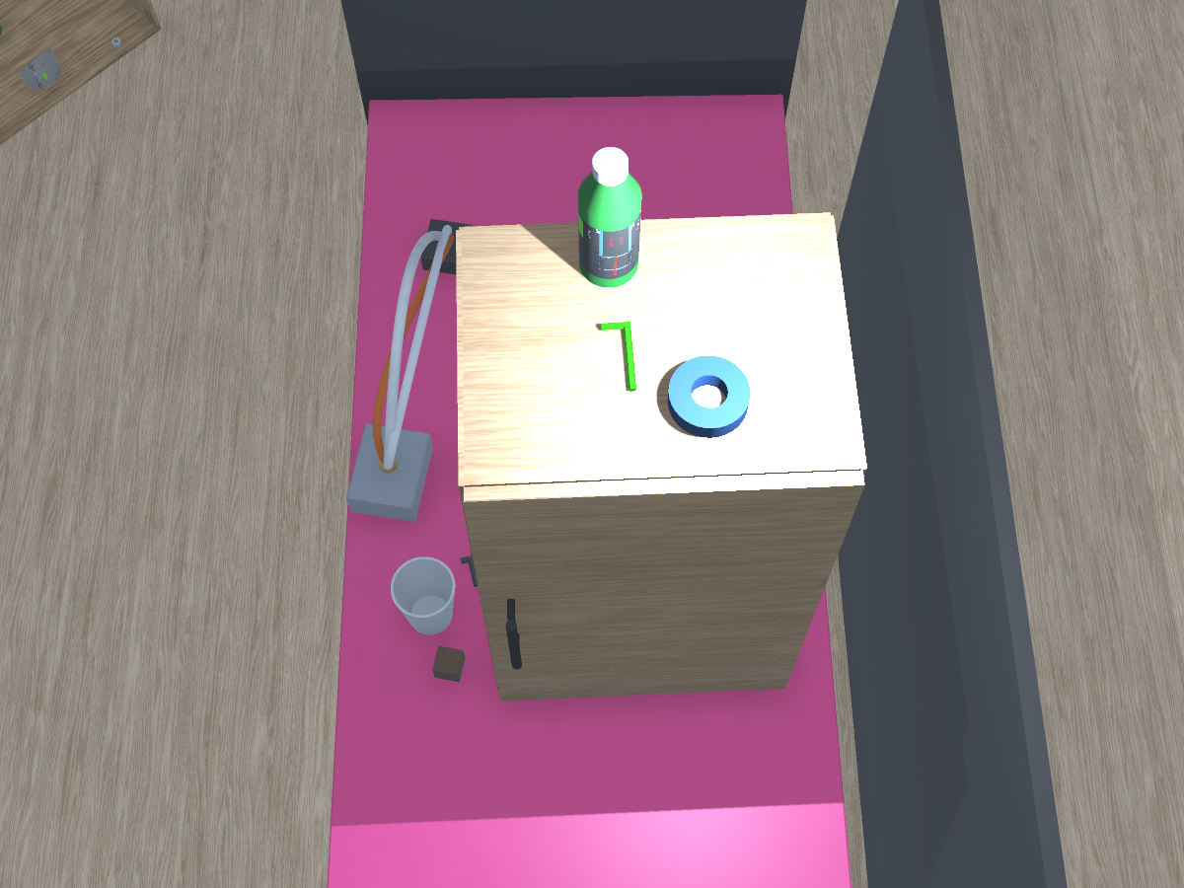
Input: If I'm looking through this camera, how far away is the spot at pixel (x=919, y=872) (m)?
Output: 2.07
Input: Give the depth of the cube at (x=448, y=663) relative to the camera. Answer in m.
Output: 1.86
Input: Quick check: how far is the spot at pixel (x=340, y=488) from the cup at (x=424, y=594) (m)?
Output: 0.86
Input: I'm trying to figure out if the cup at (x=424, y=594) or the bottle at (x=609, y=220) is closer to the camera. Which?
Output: bottle
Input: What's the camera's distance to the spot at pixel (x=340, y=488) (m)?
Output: 2.75
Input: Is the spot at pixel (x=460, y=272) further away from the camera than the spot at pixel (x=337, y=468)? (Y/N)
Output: N
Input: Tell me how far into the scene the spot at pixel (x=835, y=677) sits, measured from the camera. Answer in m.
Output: 2.60
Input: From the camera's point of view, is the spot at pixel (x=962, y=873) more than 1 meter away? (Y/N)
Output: Y
